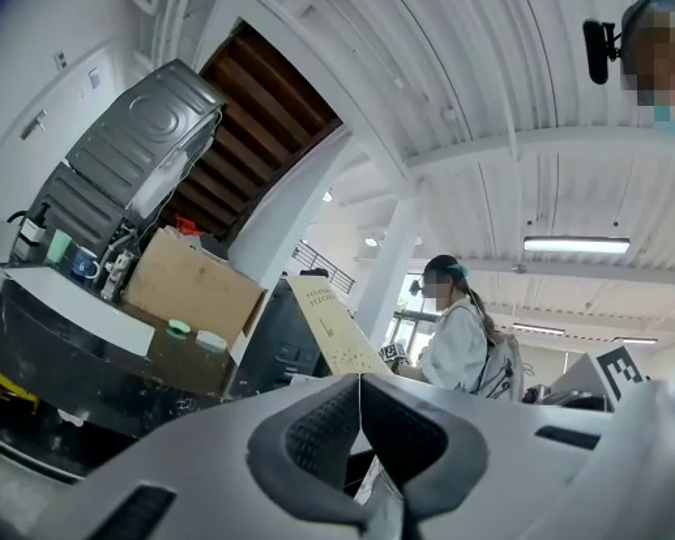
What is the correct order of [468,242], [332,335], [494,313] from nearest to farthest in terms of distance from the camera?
[332,335], [468,242], [494,313]

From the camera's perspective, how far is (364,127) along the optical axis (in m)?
1.43

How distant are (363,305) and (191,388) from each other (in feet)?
4.59

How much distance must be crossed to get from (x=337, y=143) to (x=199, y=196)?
5.605 ft

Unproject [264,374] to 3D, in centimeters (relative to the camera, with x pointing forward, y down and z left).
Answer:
(119.1, 69.0, 49.9)

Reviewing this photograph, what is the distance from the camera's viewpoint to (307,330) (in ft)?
4.69

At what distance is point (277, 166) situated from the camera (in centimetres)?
193.2

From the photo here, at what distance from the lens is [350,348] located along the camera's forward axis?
0.15m

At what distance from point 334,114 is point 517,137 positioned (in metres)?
1.57

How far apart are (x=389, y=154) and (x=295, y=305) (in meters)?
1.48

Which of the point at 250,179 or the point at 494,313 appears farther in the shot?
the point at 494,313

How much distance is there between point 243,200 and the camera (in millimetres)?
2210

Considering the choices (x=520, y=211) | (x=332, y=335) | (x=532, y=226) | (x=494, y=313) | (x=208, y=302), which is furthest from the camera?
(x=494, y=313)

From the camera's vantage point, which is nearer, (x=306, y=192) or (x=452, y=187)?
(x=306, y=192)

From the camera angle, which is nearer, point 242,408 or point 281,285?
point 242,408

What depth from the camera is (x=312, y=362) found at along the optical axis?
145.7 cm

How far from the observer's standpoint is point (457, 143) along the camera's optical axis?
1381 millimetres

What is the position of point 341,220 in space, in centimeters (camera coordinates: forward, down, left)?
(399.1, -102.1, -7.2)

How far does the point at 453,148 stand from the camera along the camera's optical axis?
1.39 meters

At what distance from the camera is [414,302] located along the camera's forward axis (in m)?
4.33

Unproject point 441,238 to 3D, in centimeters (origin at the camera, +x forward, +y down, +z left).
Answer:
(239.8, -43.2, -138.4)

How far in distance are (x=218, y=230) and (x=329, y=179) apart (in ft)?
6.00

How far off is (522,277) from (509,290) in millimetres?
563
